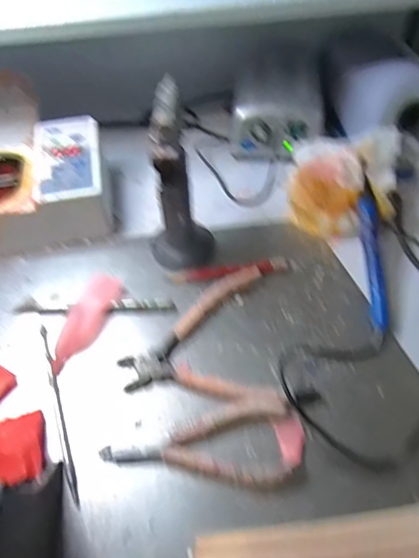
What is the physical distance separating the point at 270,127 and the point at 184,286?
0.712 feet

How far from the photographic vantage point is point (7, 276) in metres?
0.418

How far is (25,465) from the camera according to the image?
11.39 inches

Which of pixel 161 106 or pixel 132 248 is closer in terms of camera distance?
pixel 161 106

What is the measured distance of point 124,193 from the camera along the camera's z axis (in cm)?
48.7

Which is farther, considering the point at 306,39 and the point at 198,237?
the point at 306,39

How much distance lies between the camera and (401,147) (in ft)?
1.411

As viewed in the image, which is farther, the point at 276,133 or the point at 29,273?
the point at 276,133

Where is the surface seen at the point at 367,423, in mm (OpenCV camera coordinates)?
(111, 102, 311)

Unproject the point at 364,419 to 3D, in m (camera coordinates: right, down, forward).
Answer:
(0.110, 0.100, 0.314)

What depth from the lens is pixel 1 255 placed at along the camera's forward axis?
0.431 m

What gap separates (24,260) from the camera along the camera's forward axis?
427 mm

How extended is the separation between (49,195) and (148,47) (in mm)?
303

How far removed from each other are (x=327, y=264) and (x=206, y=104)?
30.8 centimetres

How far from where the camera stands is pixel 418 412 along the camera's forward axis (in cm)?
31.4

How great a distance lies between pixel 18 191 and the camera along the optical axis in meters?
0.417

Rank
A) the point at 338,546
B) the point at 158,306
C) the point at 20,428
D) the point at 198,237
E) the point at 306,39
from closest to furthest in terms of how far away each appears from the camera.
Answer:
the point at 338,546 → the point at 20,428 → the point at 158,306 → the point at 198,237 → the point at 306,39

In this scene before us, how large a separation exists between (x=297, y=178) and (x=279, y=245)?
7.4 centimetres

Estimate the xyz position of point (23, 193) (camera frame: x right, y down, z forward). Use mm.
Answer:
(-173, -79, 412)

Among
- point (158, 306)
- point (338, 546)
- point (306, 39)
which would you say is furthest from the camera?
point (306, 39)

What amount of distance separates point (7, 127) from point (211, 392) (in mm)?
389

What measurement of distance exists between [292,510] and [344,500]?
3.4 cm

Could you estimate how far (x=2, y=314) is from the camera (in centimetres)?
39.1
